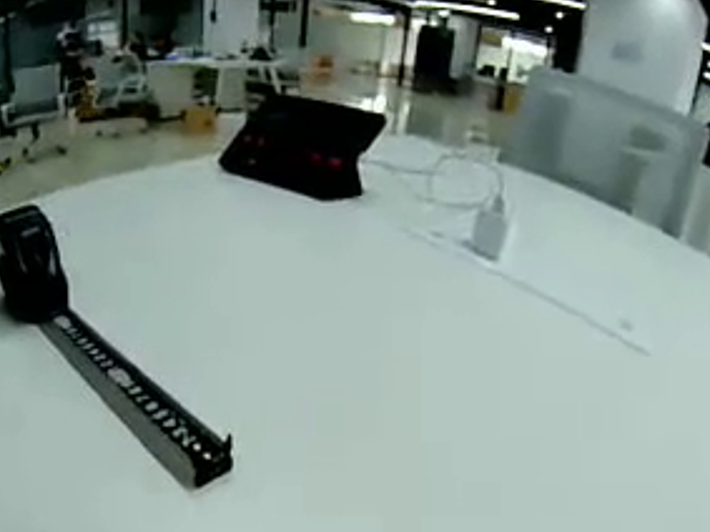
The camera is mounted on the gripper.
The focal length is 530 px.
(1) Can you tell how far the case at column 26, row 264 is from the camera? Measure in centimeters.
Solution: Its depth is about 36.1 cm.
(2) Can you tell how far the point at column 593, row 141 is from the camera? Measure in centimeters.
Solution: Its depth is about 115.3 cm.
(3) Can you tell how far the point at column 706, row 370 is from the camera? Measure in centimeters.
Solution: Its depth is about 45.2 cm.
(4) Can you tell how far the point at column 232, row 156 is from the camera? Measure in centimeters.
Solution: Its depth is about 80.1 cm.
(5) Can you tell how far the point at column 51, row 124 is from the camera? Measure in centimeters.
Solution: Its depth is about 401.1 cm.
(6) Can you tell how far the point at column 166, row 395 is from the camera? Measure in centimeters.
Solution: Its depth is about 28.8 cm.
